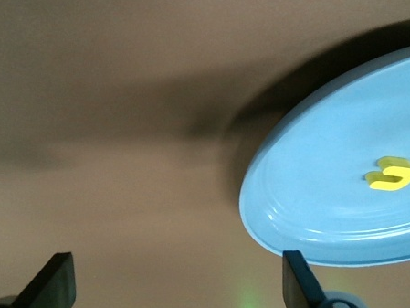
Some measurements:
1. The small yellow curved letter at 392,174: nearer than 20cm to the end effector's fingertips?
Yes
